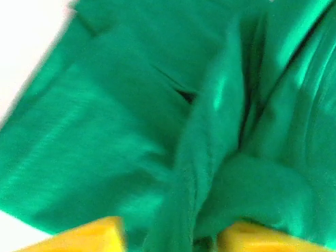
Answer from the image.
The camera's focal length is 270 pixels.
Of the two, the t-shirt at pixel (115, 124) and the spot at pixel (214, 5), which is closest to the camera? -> t-shirt at pixel (115, 124)
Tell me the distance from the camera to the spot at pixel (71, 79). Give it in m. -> 0.162
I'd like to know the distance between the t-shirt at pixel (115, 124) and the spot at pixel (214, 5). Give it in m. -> 0.123
